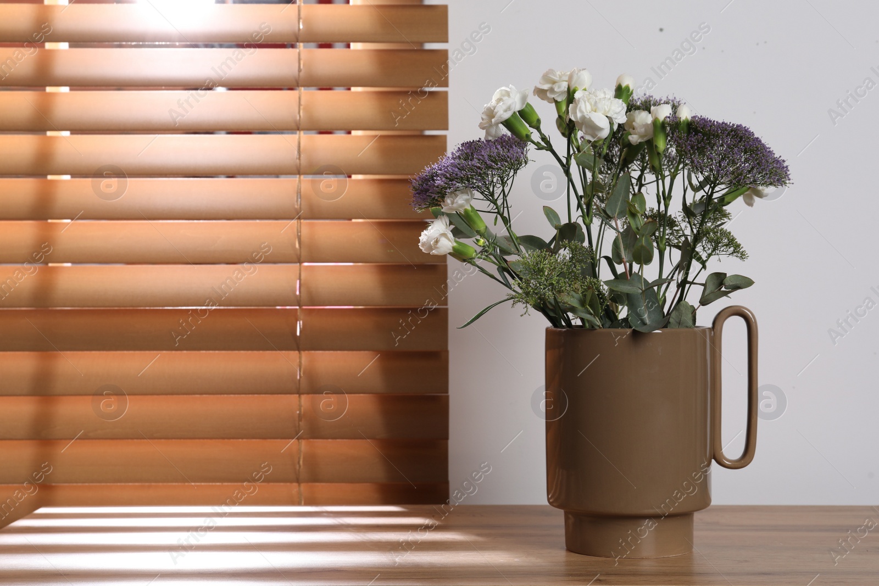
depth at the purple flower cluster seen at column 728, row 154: 73 centimeters
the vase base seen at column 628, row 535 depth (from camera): 74 centimeters
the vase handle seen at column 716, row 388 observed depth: 76 centimeters
